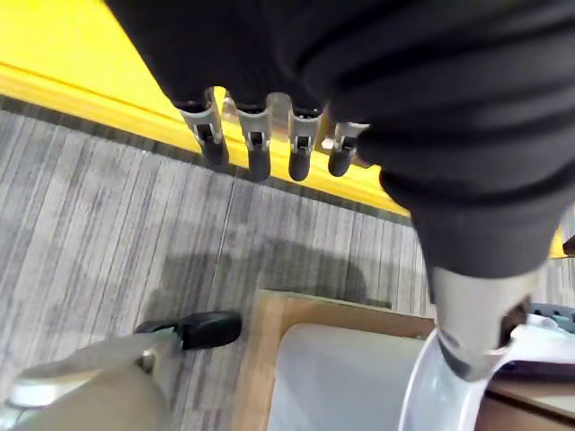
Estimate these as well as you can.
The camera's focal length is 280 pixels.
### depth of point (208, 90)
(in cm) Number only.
10.1

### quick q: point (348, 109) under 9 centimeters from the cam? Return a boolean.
true

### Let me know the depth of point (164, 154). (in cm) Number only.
56.2

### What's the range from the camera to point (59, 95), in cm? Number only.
31.6

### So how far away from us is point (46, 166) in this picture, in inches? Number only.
19.7

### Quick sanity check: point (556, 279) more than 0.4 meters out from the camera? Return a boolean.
true

